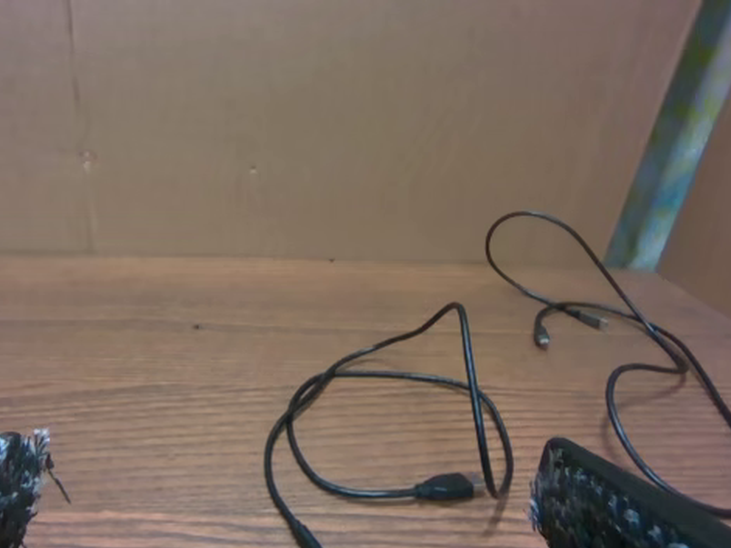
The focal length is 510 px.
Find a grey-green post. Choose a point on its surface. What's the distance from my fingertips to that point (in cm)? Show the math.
Where the fingertips would meet: pixel (292, 461), depth ≈ 9.5 cm
Grey-green post: pixel (686, 124), depth ≈ 61.2 cm
Forward = object depth - fingertip depth = 61.2 - 9.5 = 51.7 cm
Right of the fingertips ≈ 48.4 cm
Down from the fingertips ≈ -22.2 cm
Straight-line distance = √(forward² + right² + down²) = √(51.7² + 48.4² + (-22.2)²) = 74.2 cm
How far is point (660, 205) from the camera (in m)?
0.66
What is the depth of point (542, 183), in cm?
61.4
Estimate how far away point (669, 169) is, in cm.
63.7
